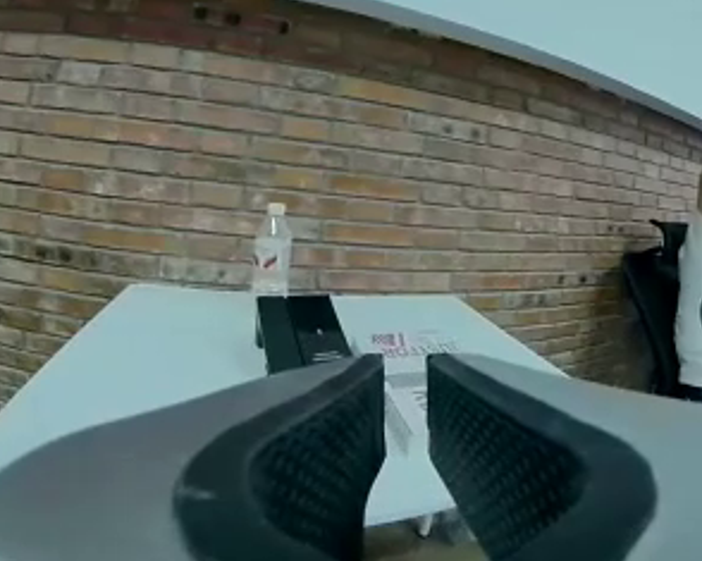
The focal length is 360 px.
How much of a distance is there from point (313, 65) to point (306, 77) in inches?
1.35

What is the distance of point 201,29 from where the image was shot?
67.4 centimetres

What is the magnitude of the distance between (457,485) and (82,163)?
94.5cm

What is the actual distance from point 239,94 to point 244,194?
0.230 meters

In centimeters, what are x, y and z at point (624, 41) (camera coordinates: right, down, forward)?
(81.7, -67.8, 72.7)

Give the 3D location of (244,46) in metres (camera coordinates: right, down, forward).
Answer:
(-0.262, -0.516, 0.704)

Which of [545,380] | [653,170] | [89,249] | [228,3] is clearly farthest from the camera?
[653,170]

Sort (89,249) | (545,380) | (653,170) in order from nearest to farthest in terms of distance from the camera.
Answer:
(545,380), (89,249), (653,170)

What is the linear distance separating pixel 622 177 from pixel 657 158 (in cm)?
25.0

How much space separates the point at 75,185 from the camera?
2.395 feet

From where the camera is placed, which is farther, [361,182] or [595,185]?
[595,185]

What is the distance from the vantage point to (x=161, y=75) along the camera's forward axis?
2.269 feet

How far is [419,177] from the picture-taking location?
874mm

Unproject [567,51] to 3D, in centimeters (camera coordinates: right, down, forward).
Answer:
(56.4, -58.1, 70.6)

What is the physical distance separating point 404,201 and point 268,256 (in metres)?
0.381

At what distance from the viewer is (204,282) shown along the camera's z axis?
850 mm

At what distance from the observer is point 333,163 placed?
82.4 centimetres

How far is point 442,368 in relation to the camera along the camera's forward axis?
10.4 cm

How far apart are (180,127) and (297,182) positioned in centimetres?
29.5

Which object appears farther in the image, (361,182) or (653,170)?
(653,170)

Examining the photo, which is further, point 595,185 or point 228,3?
point 595,185

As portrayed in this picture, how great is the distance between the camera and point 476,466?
0.090m

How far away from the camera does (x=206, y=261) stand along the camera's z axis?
836mm
